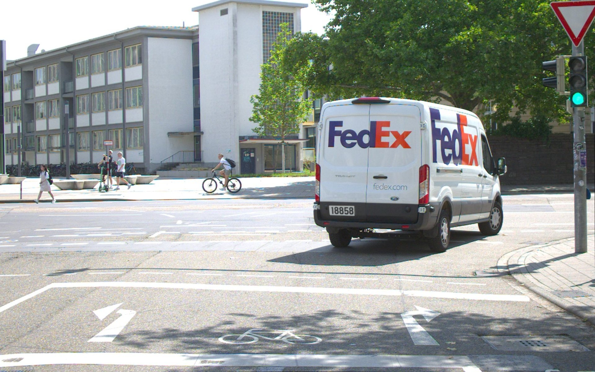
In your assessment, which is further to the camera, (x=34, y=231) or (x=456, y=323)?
(x=34, y=231)

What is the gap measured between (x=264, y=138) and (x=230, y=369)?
69381 millimetres

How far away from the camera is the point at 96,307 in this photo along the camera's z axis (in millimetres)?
11106

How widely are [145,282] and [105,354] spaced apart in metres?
4.93

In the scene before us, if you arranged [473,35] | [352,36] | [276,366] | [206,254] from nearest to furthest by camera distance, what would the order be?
1. [276,366]
2. [206,254]
3. [473,35]
4. [352,36]

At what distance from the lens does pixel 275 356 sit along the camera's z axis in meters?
8.45

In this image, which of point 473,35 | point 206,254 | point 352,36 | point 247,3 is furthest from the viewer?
point 247,3

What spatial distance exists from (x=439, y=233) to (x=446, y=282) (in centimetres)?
343

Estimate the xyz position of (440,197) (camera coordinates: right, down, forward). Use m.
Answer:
(2.31, 0.23, 16.91)

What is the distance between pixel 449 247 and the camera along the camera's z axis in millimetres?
17373

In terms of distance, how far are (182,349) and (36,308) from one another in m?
3.14

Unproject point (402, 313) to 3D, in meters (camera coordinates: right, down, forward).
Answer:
(1.09, 1.33, 10.79)

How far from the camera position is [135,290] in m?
12.5

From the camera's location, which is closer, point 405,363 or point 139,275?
point 405,363

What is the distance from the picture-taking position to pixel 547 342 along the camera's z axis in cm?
941

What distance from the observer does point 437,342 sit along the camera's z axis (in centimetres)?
915

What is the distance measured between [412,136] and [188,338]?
8.25 metres

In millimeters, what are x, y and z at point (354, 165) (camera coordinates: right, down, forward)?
(956, -268, 17087)

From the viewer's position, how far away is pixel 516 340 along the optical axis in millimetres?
9471

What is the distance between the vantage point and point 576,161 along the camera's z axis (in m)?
48.9

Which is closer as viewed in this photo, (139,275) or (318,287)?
(318,287)

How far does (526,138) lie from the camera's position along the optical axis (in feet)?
160

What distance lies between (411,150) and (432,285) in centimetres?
383
